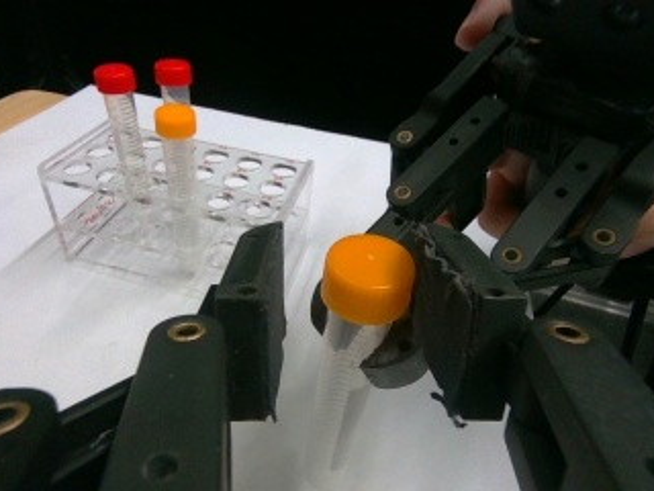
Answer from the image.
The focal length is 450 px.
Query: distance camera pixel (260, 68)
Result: Maybe 101.3 centimetres.
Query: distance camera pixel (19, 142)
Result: Maybe 41.4 centimetres.
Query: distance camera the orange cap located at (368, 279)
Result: Maybe 9.8 centimetres.
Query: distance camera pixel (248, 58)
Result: Maybe 101.0 centimetres.
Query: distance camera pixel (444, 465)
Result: Maybe 22.6 centimetres.
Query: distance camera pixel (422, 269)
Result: Maybe 9.8 centimetres.
